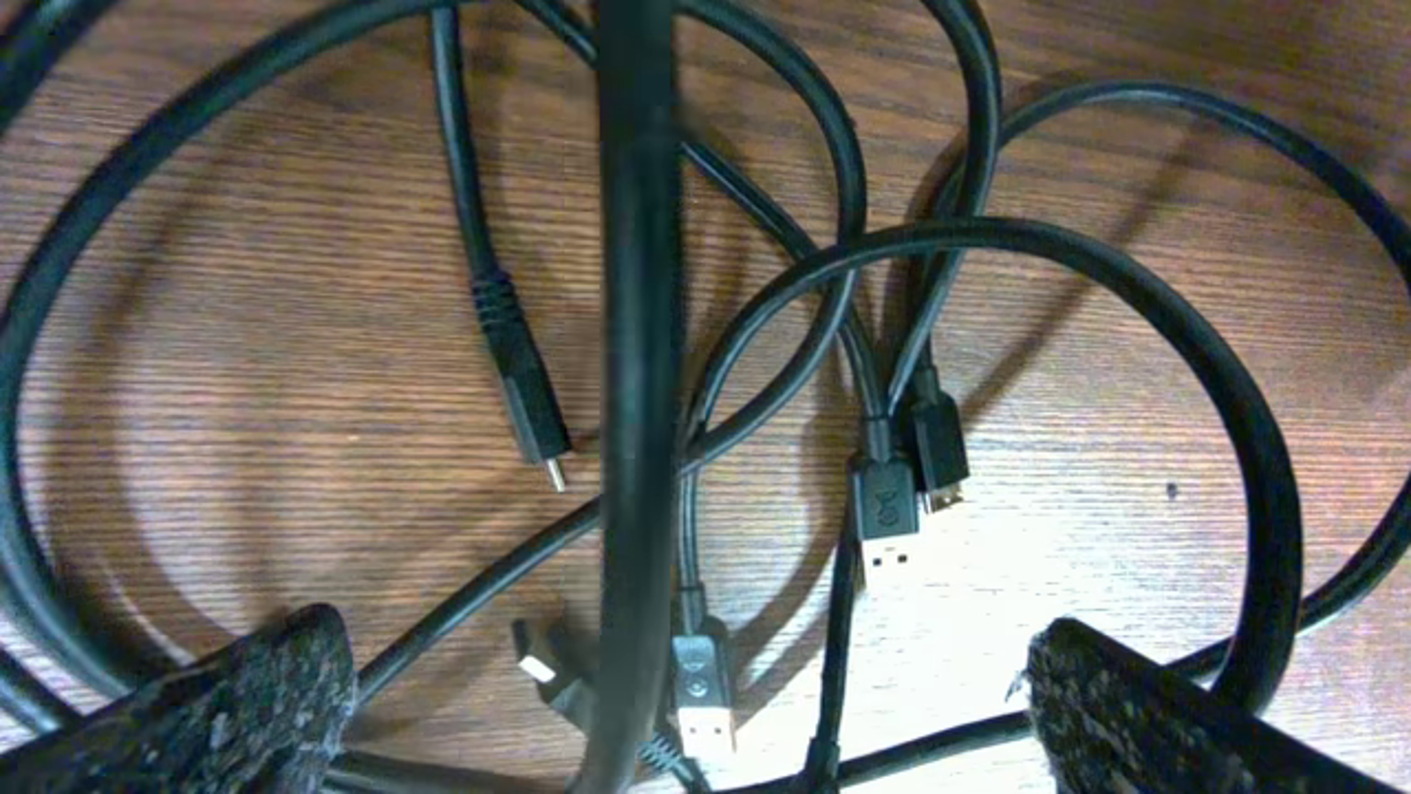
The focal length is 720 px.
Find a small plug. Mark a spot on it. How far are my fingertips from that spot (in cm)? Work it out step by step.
Where the fingertips would meet: pixel (701, 651), depth ≈ 9.5 cm
Small plug: pixel (525, 387), depth ≈ 14.9 cm
Ahead = object depth − fingertip depth = 14.9 − 9.5 = 5.4 cm
Right of the fingertips ≈ -3.7 cm
Down from the fingertips ≈ -3.6 cm
Total distance = √(ahead² + right² + down²) = √(5.4² + (-3.7)² + (-3.6)²) = 7.5 cm
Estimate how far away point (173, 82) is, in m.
0.130
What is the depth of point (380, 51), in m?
0.138
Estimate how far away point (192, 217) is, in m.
0.134
